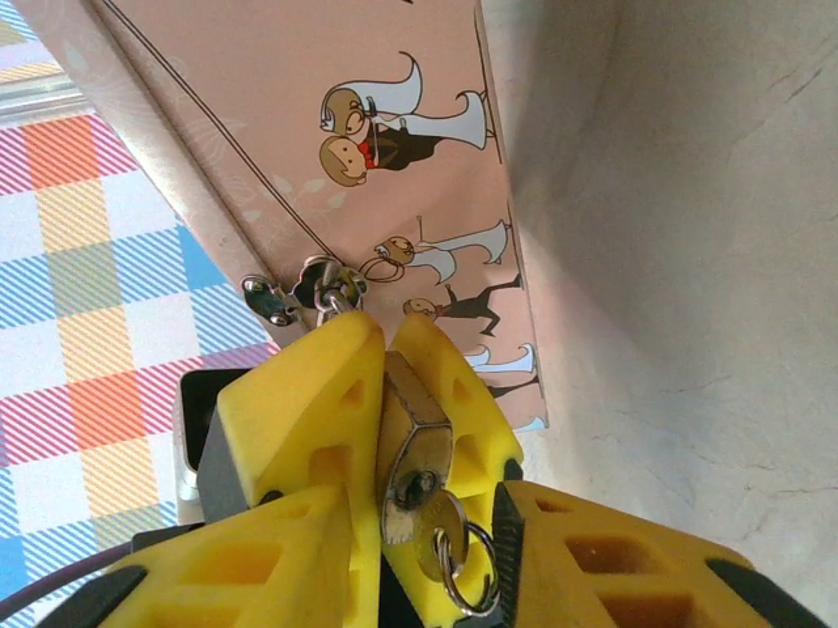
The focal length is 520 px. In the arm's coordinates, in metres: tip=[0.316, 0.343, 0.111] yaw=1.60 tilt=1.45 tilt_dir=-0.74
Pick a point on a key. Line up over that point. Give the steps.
Key: pixel (436, 535)
Spot straight below the gripper: (421, 509)
Offset right in the picture ≈ 0.005 m
Offset up in the picture ≈ -0.005 m
Picture right, in the arm's axes = (cos(yaw), sin(yaw)) = (cos(1.60), sin(1.60)) = (-0.029, 1.000)
Picture up, in the arm's axes = (-sin(yaw), cos(yaw)) = (-1.000, -0.029)
Move = offset right · picture right + offset up · picture up = 0.005 · (-0.029, 1.000) + (-0.005) · (-1.000, -0.029) = (0.005, 0.005) m
Target = tip + move = (0.316, 0.343) + (0.005, 0.005) = (0.321, 0.348) m
Length of the move = √(0.005² + 0.005²) = 0.007 m
Lined up before moving (within 0.02 m)? 0.007 < 0.02, so yes
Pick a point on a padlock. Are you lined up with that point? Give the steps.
Padlock: pixel (417, 450)
Spot straight below the gripper: (421, 509)
Offset right in the picture ≈ -0.011 m
Offset up in the picture ≈ 0.004 m
Picture right, in the arm's axes = (cos(yaw), sin(yaw)) = (cos(1.60), sin(1.60)) = (-0.029, 1.000)
Picture up, in the arm's axes = (-sin(yaw), cos(yaw)) = (-1.000, -0.029)
Move = offset right · picture right + offset up · picture up = -0.011 · (-0.029, 1.000) + 0.004 · (-1.000, -0.029) = (-0.004, -0.011) m
Target = tip + move = (0.316, 0.343) + (-0.004, -0.011) = (0.312, 0.332) m
Length of the move = √((-0.004)² + (-0.011)²) = 0.012 m
Lined up (within 0.02 m)? 0.012 < 0.02, so yes
